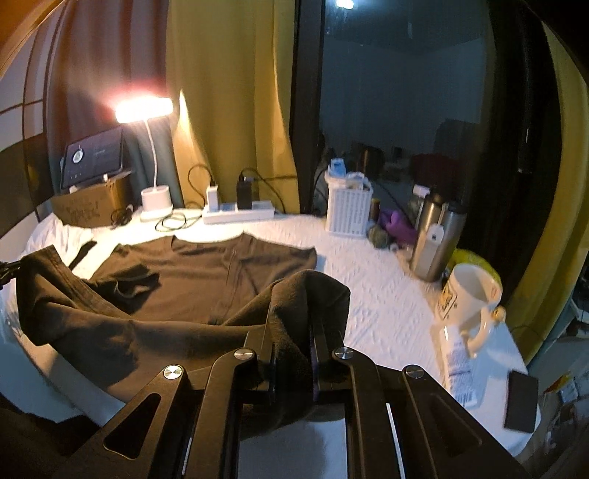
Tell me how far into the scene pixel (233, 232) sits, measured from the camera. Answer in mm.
523 millimeters
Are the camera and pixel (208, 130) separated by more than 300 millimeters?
yes
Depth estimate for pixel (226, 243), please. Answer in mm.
462 millimeters
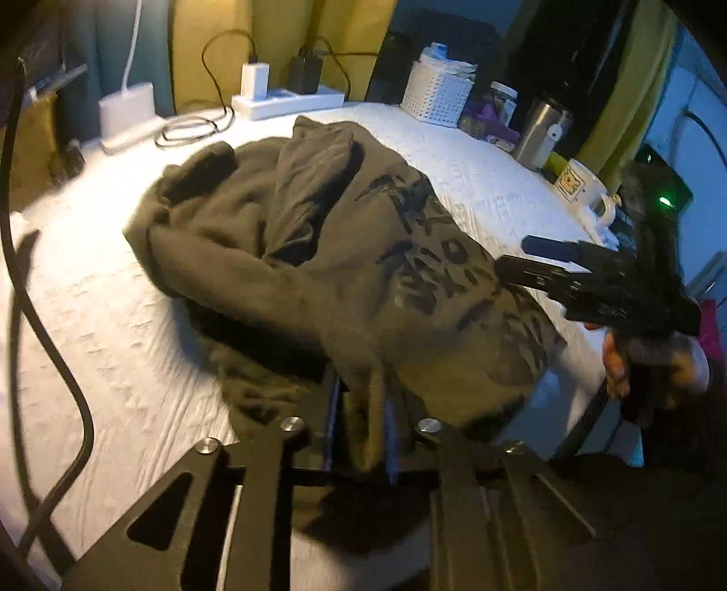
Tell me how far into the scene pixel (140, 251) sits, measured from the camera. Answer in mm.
115 millimeters
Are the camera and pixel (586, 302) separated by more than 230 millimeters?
no
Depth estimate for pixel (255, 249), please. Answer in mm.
162 millimeters
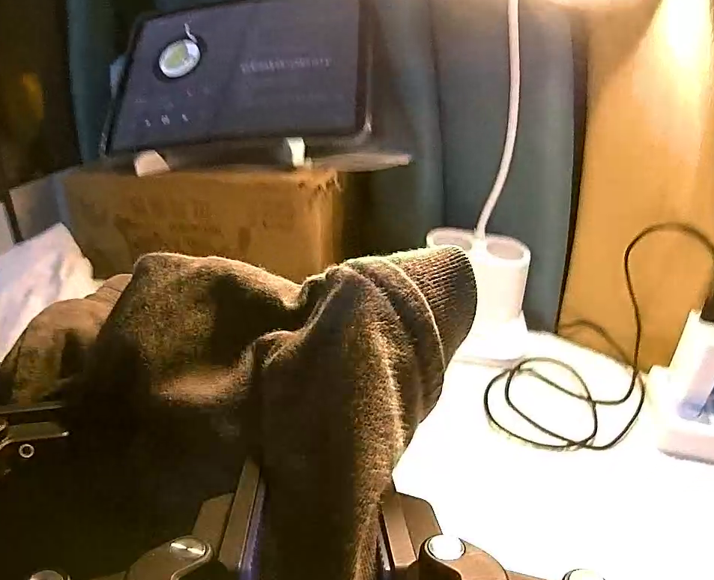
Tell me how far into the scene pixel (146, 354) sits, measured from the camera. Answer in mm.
122 millimeters
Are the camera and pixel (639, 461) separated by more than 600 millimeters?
no
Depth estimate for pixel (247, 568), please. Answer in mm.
70 millimeters
